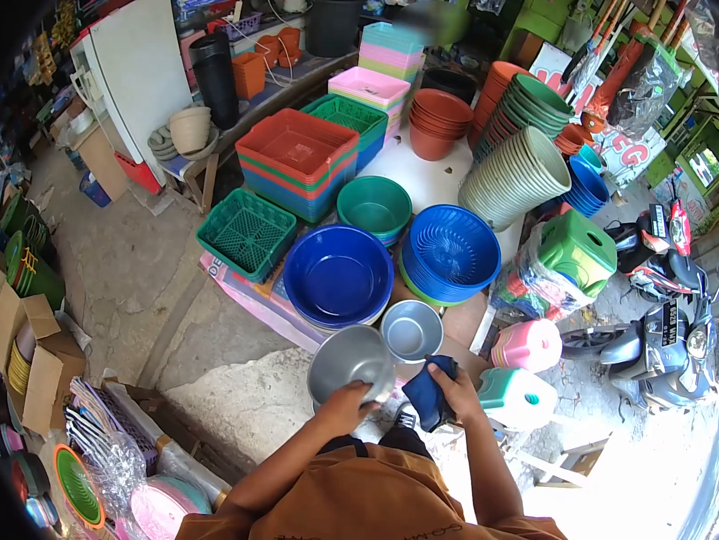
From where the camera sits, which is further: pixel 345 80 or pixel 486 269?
pixel 345 80

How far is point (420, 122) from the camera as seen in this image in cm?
112.1

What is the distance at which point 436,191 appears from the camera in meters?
1.321

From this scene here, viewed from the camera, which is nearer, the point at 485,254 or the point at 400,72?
the point at 485,254

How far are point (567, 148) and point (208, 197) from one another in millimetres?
1906

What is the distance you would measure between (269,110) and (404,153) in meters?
0.918

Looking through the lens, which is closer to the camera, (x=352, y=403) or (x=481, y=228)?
(x=352, y=403)

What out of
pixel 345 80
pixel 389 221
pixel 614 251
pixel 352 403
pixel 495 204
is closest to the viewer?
pixel 352 403

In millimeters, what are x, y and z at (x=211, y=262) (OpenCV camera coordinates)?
(-615, -33, 1033)

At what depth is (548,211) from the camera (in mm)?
1059

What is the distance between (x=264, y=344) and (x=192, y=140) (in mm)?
1088

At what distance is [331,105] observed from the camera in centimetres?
112.2

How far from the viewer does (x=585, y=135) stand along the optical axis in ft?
3.804

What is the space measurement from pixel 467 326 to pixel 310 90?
6.285 feet

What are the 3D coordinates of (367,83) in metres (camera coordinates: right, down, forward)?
(0.021, -0.971, 1.206)

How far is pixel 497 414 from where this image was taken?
759mm

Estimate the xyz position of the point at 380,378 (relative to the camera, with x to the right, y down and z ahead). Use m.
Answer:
(0.036, 0.200, 0.483)

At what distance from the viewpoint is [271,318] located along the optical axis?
1.027 metres

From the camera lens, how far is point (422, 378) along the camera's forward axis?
0.447m

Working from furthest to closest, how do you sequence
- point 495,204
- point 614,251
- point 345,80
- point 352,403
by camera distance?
point 345,80 > point 495,204 > point 614,251 > point 352,403

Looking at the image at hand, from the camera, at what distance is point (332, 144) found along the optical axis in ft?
3.208

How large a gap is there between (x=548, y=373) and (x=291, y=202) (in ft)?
5.837

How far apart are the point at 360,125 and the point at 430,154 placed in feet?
1.326
